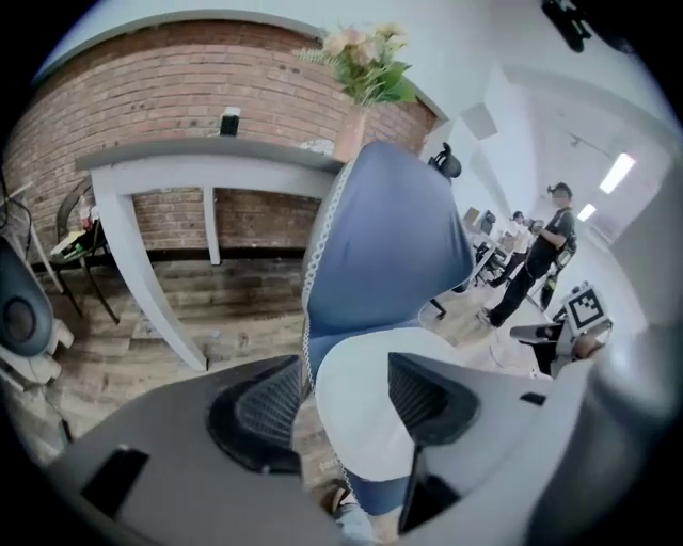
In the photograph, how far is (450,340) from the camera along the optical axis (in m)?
1.08

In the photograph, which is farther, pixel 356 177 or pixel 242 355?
pixel 242 355

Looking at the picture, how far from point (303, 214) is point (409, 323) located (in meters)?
0.97

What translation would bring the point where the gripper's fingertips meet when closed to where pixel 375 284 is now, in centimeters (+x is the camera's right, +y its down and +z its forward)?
(5.0, -3.5, 19.2)

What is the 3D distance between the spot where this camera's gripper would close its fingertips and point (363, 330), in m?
0.30

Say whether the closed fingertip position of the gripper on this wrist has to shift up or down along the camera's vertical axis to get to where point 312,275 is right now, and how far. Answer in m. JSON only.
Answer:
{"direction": "up", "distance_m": 0.052}

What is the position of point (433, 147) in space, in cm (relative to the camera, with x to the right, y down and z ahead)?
(70.8, -100.6, 98.2)

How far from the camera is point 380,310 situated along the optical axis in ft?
1.20

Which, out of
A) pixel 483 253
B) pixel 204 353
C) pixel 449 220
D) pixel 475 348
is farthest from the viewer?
pixel 483 253

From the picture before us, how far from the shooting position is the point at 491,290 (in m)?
2.41

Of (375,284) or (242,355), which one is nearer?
(375,284)

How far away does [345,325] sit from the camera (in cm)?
34.6

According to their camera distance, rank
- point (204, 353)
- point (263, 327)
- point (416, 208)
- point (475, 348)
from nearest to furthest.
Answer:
1. point (416, 208)
2. point (204, 353)
3. point (263, 327)
4. point (475, 348)

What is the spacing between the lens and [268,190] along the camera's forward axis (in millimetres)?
239

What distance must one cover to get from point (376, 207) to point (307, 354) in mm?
307

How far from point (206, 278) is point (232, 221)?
1.315 ft

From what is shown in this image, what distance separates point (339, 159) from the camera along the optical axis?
12.62 inches

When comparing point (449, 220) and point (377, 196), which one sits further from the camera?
point (449, 220)

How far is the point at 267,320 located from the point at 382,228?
0.78 metres

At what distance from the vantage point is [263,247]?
109.6 centimetres

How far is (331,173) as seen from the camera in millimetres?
238

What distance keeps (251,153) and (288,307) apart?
83.8cm

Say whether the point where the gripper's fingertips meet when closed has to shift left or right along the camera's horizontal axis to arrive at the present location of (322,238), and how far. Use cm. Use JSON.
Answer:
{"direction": "left", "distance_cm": 3.0}

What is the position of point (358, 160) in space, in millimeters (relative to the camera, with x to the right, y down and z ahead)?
(19, -161, 199)

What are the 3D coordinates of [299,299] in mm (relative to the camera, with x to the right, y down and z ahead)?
(-280, 155, 975)

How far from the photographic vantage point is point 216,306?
0.73m

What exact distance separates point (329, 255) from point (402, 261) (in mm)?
161
